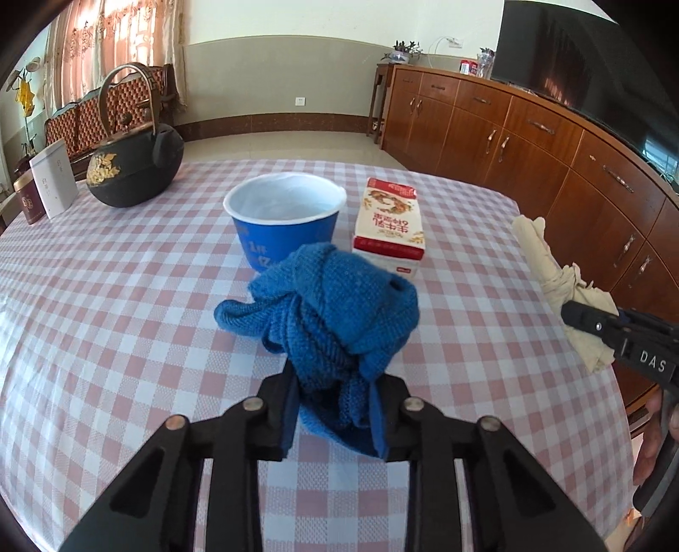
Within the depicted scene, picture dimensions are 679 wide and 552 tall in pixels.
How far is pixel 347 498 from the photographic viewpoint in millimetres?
94

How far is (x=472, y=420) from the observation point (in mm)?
122

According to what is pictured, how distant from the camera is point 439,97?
3.604 ft

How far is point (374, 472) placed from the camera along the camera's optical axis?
4.06 inches

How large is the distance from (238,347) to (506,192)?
1193mm

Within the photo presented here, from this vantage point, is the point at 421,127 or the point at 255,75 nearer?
the point at 421,127

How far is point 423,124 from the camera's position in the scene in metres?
1.322

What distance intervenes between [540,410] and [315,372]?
163 mm

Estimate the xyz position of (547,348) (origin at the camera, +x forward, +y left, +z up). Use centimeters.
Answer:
(15.7, -18.0, -4.9)

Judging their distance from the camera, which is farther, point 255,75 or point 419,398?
point 255,75

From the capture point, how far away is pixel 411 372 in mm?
143

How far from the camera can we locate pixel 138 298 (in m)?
0.161

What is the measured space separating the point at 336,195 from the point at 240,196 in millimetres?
73

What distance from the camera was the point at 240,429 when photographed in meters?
0.064

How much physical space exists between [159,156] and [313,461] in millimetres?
323

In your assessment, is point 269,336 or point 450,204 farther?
point 450,204

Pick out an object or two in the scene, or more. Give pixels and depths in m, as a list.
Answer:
- blue paper bowl (284, 225): 0.150 m
- knotted blue knit cloth (340, 310): 0.085 m

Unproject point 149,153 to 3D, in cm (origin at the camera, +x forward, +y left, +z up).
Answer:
(21.1, 20.8, 15.5)
